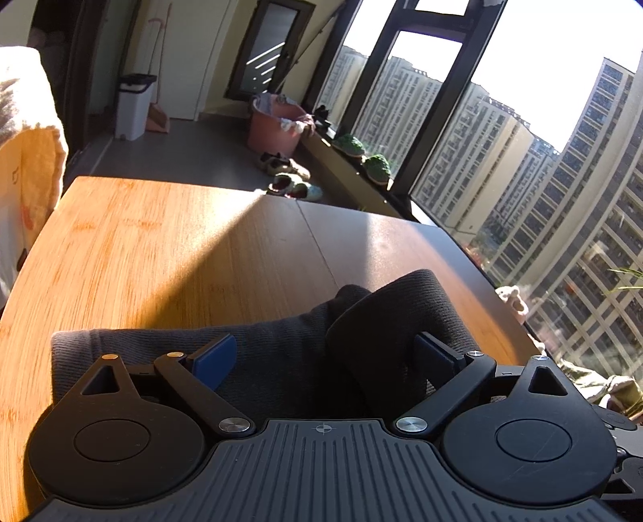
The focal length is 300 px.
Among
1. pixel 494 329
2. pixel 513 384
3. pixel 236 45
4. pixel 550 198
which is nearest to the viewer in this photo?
pixel 513 384

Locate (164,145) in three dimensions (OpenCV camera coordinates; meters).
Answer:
(-0.971, -0.724, 1.526)

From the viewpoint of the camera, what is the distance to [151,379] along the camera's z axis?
8.1 centimetres

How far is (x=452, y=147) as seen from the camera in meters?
1.22

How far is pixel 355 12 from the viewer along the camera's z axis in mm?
1758

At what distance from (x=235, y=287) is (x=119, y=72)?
7.623 ft

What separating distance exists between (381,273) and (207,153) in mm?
1665

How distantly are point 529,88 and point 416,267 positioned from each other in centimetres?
117.7

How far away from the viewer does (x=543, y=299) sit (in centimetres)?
97.0

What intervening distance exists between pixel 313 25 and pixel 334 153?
1.25 m

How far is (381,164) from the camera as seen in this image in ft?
4.88

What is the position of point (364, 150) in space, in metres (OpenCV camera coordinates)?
(0.233, -0.704, 1.756)

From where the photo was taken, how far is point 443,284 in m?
0.32

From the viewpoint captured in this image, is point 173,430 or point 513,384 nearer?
point 173,430

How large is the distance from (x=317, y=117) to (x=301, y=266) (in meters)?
2.21

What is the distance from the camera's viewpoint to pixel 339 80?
6.626ft

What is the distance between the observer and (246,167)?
1616 mm

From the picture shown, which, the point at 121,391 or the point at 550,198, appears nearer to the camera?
the point at 121,391

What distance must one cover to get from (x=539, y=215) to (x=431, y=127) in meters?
0.62

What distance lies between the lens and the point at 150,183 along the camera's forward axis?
25.5cm

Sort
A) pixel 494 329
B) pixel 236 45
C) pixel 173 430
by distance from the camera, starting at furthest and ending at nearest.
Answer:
1. pixel 236 45
2. pixel 494 329
3. pixel 173 430

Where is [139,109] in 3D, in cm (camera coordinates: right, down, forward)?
(-108.9, -91.0, 133.6)

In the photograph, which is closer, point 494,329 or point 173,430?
point 173,430
